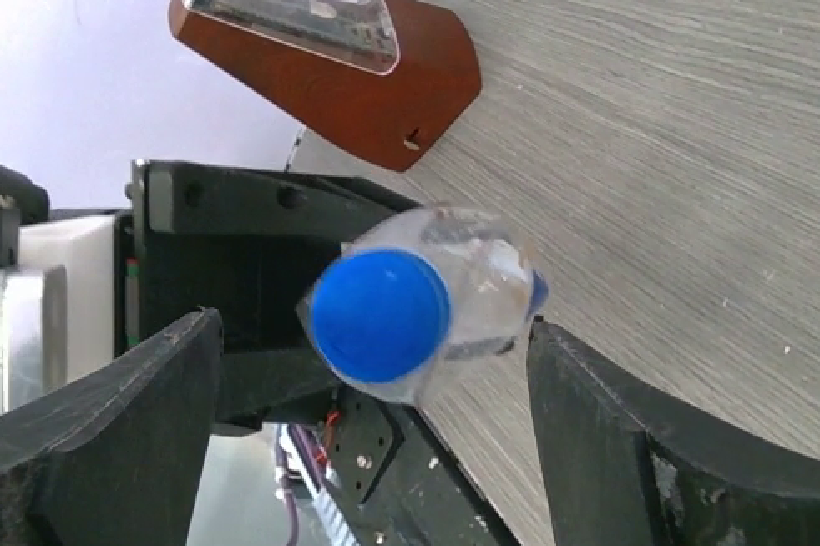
What is the position of the brown metronome relative to the gripper's fingertip point, as x, y, z in cm with camera axes x right, y down, z forward?
(-1.8, -14.6, 32.1)
Give the coordinates of the bottle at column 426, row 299 relative to where the fingertips meet when the gripper is closed, in cm, camera axes x right, y down, z forward.
(1.2, -0.7, 0.6)
